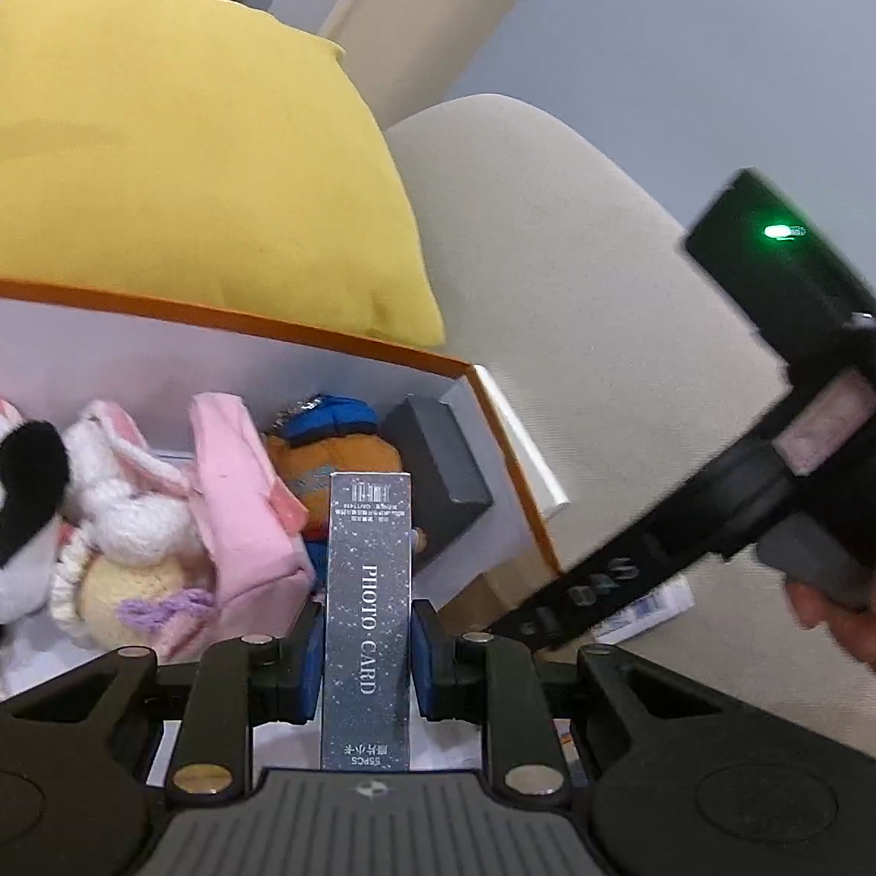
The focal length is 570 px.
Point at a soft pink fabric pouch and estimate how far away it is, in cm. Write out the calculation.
Position in the image: (251, 522)
Opposite edges: (195, 521), (303, 507)
Span in pixels = √((303 − 195)² + (521 − 507)²) = 109 px
Actual span ≈ 4.5 cm
Distance from the camera = focal length × actual span / span in pixels = 570 × 4.5 / 109 = 23.5 cm
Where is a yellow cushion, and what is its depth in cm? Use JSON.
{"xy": [146, 136], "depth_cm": 30.9}
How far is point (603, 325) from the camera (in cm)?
46.2
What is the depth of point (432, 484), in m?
0.291
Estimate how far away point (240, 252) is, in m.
0.354
